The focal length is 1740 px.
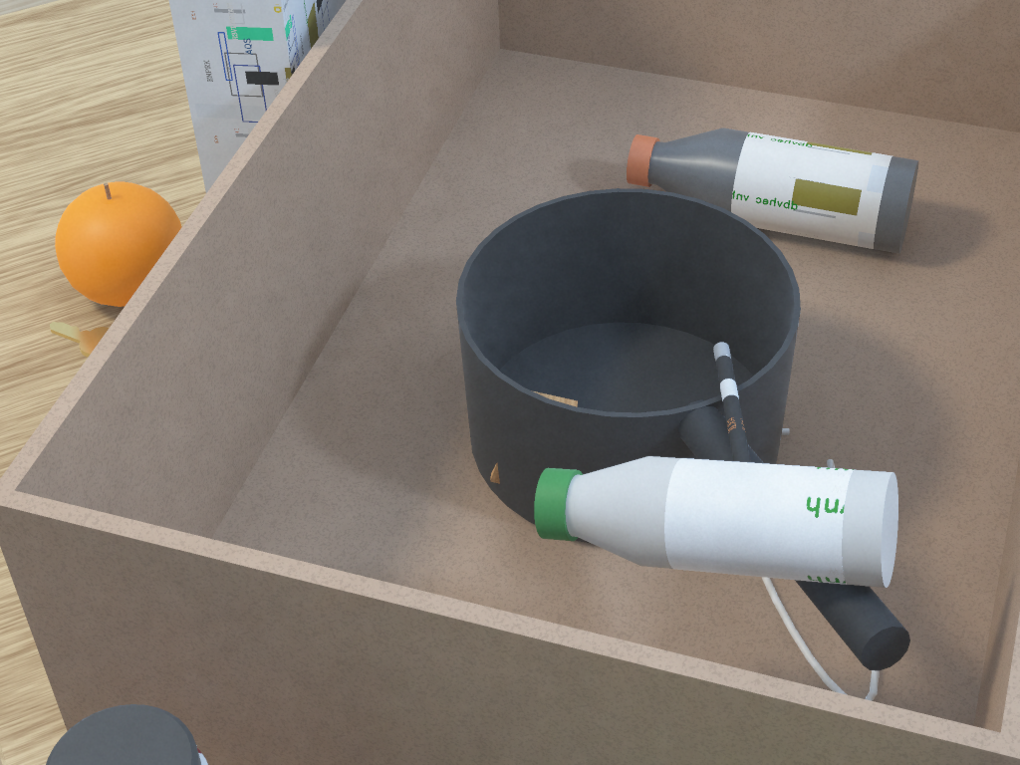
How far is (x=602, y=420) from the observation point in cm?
80.5

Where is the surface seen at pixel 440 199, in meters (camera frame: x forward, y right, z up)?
(1.079, -0.043, 0.113)

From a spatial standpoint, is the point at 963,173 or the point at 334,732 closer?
the point at 334,732

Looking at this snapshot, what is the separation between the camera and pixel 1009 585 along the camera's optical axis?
73.9 cm

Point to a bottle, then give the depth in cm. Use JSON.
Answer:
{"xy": [730, 517], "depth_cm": 68.5}

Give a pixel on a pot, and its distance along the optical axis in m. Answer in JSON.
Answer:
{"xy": [636, 344], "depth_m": 0.969}

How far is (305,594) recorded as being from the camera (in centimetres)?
65.6

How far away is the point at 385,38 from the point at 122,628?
1.333 ft

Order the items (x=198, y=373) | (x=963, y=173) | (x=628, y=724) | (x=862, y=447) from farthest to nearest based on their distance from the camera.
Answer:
(x=963, y=173) > (x=862, y=447) > (x=198, y=373) > (x=628, y=724)

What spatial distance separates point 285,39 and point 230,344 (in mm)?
163

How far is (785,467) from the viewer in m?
0.69

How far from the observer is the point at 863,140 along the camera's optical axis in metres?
1.11

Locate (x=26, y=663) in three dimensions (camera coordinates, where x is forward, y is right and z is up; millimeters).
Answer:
(838, -233, -135)

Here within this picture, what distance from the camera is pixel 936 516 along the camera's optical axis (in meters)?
0.88

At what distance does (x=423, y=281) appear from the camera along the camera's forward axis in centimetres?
102.4

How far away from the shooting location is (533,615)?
84.6 centimetres

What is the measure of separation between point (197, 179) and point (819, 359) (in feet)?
1.35

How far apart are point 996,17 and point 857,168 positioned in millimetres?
151

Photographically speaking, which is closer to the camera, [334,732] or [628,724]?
[628,724]
